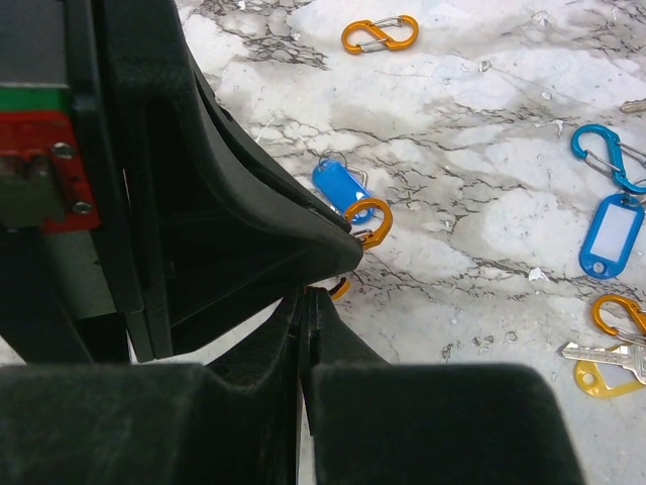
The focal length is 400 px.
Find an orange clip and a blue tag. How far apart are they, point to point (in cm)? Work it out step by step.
Orange clip: at (373, 27), depth ≈ 26.6 cm
Blue tag: at (609, 243), depth ≈ 21.4 cm
Gap across the image ≈ 18.9 cm
Depth gap = 26.6 - 21.4 = 5.2 cm
Total distance = sqrt(gap across the image^2 + depth gap^2) = sqrt(18.9^2 + 5.2^2) = 19.6 cm
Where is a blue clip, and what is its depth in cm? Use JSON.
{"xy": [616, 147], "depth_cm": 21.9}
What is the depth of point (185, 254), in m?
0.106
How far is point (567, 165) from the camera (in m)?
0.228
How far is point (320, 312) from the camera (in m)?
0.112
